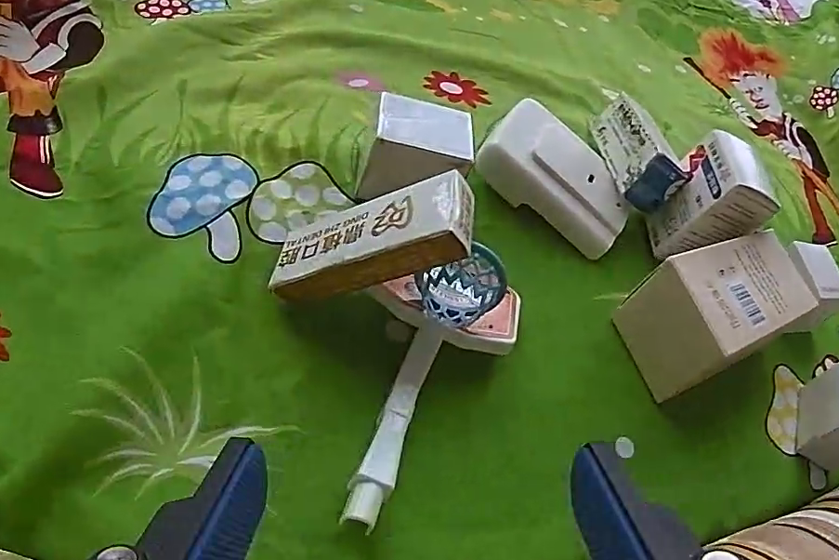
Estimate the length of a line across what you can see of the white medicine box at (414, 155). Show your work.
Physical size ≈ 4.3 cm
Opposite edges: (371, 144), (469, 169)
Apparent size = √((469 - 371)² + (169 - 144)²) = 101 px
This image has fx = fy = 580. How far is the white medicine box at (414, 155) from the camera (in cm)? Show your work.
Depth = focal length · physical size / apparent size = 580 · 4.3 / 101 = 24.7 cm
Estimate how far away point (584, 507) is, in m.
0.107
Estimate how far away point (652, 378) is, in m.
0.248
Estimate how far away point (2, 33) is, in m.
0.231
